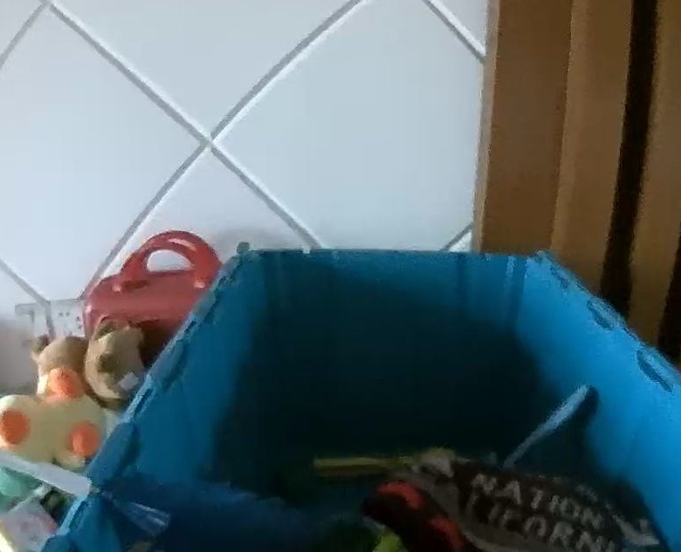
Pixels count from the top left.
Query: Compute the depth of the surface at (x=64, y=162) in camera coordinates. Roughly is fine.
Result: ~85 cm
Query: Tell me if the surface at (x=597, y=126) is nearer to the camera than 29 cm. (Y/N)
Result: N
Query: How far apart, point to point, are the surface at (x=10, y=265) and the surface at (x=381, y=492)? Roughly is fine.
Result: ~88 cm
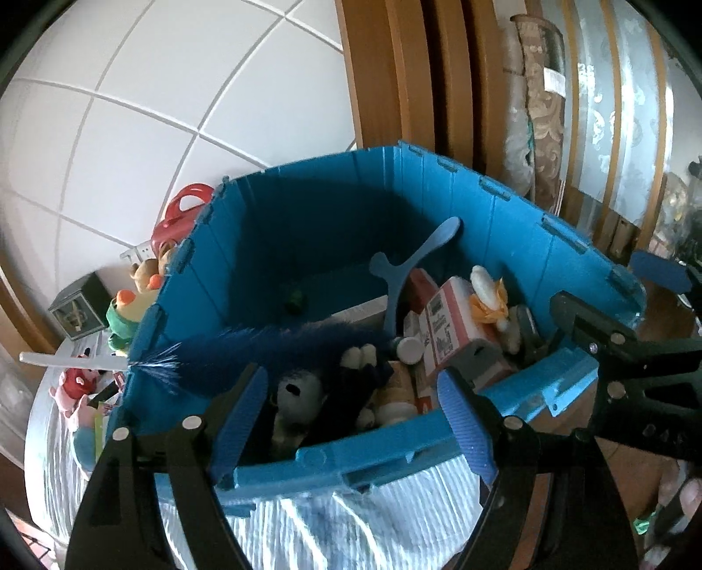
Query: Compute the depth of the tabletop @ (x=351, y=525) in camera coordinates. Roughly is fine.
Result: ~27 cm
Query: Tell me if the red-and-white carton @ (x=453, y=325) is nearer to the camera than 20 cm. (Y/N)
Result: N
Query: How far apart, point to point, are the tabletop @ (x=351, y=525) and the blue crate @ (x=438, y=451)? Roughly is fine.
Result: ~28 cm
